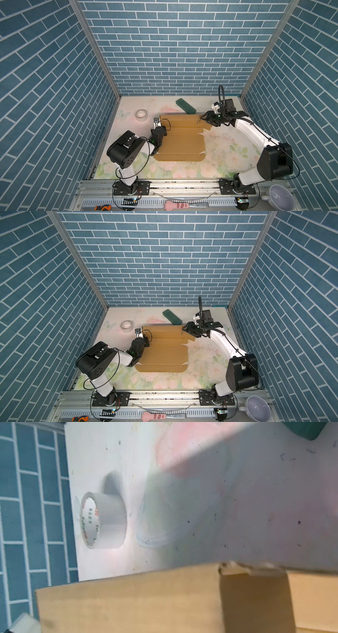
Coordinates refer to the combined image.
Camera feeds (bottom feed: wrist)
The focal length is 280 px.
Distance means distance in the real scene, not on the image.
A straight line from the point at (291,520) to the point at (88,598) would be 0.185m long.
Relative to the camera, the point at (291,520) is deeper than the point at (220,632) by 0.147m.
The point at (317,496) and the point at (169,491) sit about 0.235m from each other.
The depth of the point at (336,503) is 0.218m.
